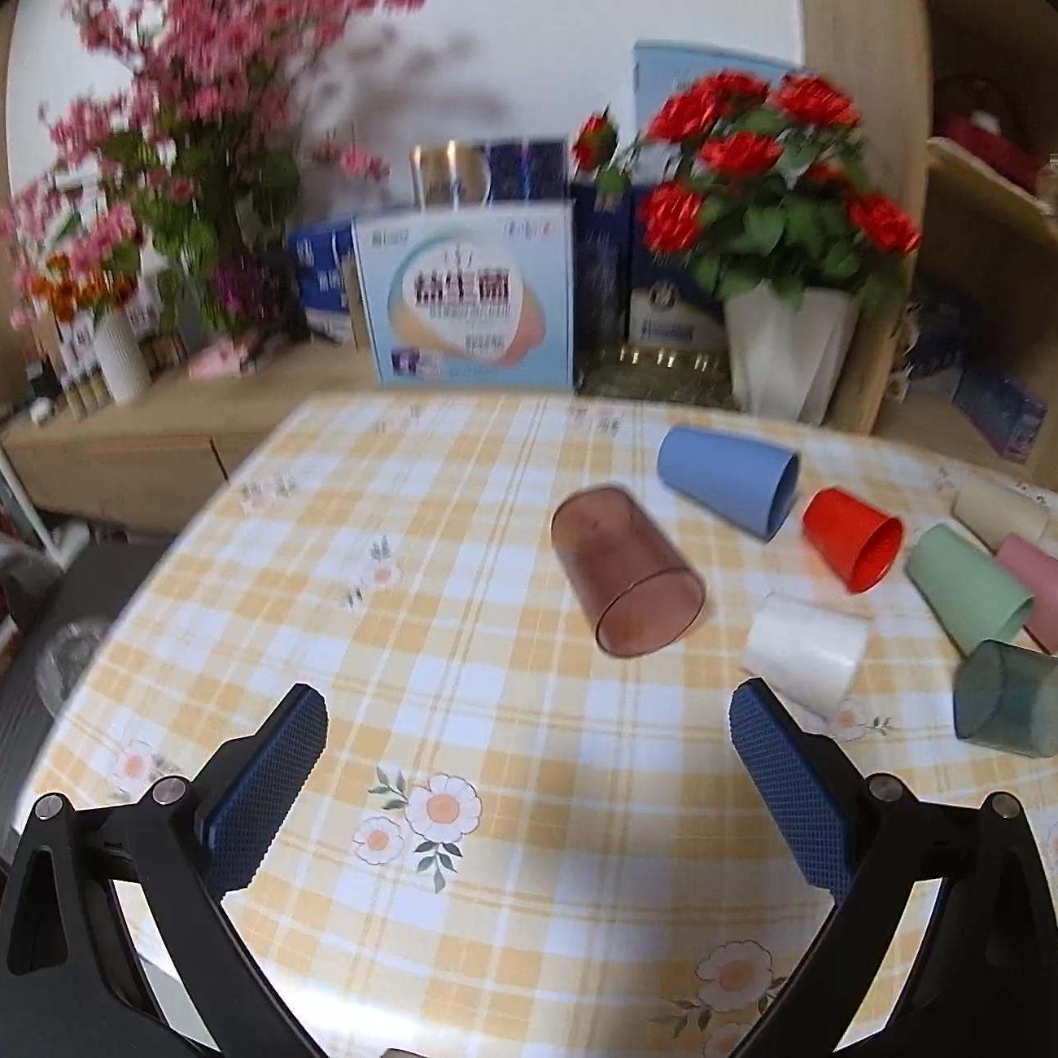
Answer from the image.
If this photo were rotated a quarter turn clockwise, would the white cup seen at 806,652 end up above or below the translucent brown cup seen at 640,592?
Below
Which side edge of the image is the red cup seen at 856,538 close to, left or right?
Right
Taking x as the pixel column, increasing rightward, which object would argmax over x return: the translucent brown cup seen at 640,592 or the white cup seen at 806,652?
The white cup
